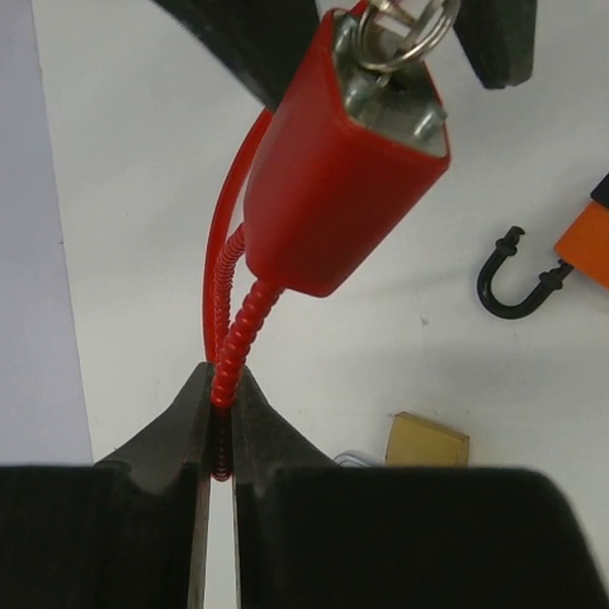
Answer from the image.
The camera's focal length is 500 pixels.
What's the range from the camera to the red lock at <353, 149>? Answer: 5.9 cm
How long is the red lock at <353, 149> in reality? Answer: 3.4 cm
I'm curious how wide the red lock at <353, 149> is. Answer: 2.4 cm
